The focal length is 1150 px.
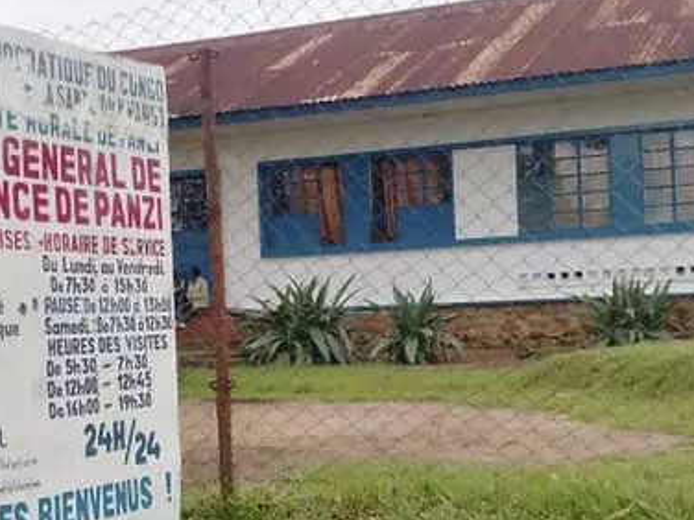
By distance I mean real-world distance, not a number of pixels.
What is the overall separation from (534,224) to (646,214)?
124cm

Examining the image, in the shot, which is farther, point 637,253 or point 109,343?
point 637,253

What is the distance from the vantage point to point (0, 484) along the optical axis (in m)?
3.41

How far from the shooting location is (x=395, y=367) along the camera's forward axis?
1200cm

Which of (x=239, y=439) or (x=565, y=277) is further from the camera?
(x=565, y=277)

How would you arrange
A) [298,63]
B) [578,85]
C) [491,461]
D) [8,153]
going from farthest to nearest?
[298,63]
[578,85]
[491,461]
[8,153]

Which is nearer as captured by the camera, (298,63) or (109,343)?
(109,343)

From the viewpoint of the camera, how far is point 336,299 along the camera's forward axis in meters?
13.1

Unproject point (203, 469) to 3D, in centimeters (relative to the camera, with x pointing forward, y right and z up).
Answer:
(586, -73, -108)

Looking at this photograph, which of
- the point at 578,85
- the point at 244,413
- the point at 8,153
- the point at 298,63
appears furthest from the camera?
the point at 298,63

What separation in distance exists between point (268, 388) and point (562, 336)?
170 inches

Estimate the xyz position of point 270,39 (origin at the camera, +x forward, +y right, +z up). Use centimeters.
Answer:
(1718, -114, 329)

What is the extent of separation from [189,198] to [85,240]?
11.5m

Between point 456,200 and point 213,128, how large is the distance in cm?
946

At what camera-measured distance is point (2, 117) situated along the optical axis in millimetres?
3540

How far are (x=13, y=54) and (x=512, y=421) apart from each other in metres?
4.66

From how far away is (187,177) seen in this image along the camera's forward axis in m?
14.9

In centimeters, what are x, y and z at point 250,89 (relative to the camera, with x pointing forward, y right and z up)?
(1459, -123, 216)

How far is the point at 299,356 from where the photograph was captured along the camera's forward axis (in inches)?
500

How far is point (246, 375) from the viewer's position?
11.6 meters

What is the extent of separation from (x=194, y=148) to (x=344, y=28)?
138 inches

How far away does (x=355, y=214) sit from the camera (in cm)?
1418

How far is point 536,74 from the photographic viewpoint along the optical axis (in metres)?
12.3
